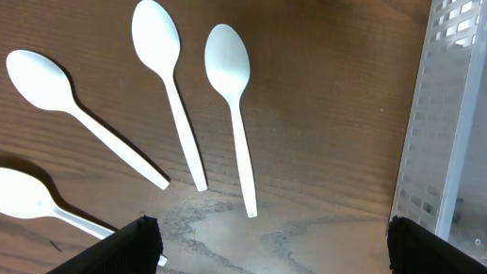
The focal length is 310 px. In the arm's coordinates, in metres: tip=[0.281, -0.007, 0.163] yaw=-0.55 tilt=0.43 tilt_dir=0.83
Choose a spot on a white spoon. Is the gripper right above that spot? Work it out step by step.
White spoon: pixel (156, 40)
Spot straight below the gripper: (251, 157)
Offset right in the picture ≈ -0.081 m
Offset up in the picture ≈ 0.099 m
Picture right, in the arm's axes = (cos(yaw), sin(yaw)) = (cos(-0.55), sin(-0.55)) = (0.853, -0.523)
Picture up, in the arm's axes = (-sin(yaw), cos(yaw)) = (0.523, 0.853)
Move = offset right × picture right + offset up × picture up = -0.081 × (0.853, -0.523) + 0.099 × (0.523, 0.853) = (-0.017, 0.127) m
New position = tip + move = (0.281, -0.007) + (-0.017, 0.127) = (0.264, 0.120) m
Distance to move = √((-0.017)² + 0.127²) = 0.128 m
Lined up (within 0.02 m)? 0.128 ≥ 0.02, so no
